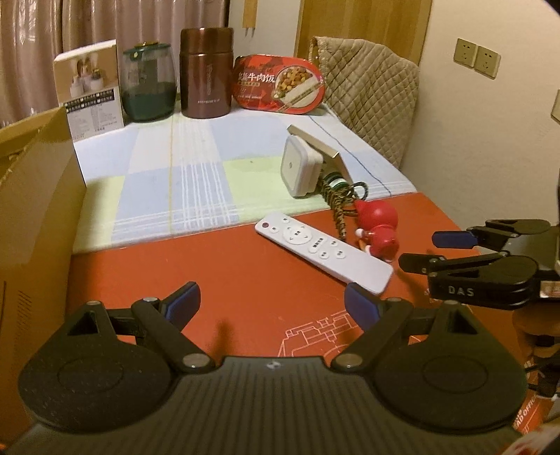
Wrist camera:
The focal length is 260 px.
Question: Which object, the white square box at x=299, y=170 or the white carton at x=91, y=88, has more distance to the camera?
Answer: I think the white carton.

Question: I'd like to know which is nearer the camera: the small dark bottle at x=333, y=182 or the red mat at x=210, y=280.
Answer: The red mat.

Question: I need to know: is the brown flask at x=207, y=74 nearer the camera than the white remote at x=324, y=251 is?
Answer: no

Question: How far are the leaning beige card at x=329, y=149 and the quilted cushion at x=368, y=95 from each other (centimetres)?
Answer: Looks like 51.3 cm.

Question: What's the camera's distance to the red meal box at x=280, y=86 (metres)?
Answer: Depth: 0.517 m.

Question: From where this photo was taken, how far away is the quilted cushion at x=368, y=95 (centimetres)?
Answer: Its depth is about 66.6 cm.

